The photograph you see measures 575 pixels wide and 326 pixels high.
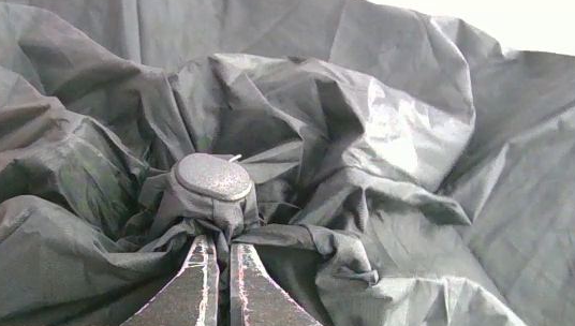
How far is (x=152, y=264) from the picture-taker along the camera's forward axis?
0.137 metres

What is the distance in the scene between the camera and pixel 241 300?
9.0 cm

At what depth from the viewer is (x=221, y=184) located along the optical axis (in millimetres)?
139

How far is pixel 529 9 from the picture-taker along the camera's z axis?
70.4 cm

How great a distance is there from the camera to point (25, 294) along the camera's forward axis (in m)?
0.133

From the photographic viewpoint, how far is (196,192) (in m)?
0.137

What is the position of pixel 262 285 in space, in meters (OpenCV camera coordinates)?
(-0.006, 0.027, 0.099)

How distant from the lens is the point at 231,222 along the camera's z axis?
0.442ft

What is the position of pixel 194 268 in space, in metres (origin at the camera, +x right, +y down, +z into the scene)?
(-0.022, 0.025, 0.107)

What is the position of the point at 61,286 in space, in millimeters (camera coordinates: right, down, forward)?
(-70, 38, 135)

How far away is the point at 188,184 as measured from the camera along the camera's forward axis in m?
0.137

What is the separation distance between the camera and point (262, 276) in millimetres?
106
